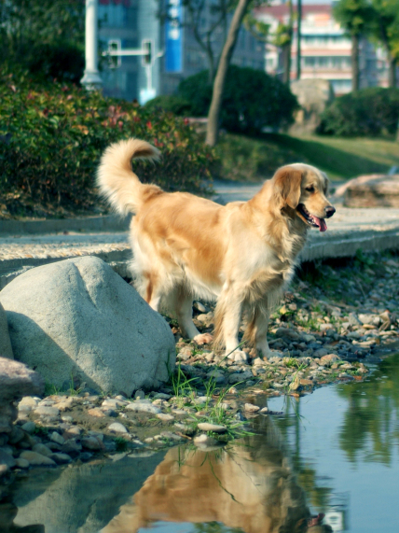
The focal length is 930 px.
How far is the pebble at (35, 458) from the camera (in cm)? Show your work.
Edges: (20, 453), (54, 464)
Physical size ≈ 17.4 cm
Size in the image = sqrt((54 - 20)^2 + (464 - 453)^2) = 36 px
Depth = focal length * physical size / size in the image = 930 * 17.4 / 36 = 449.5 cm
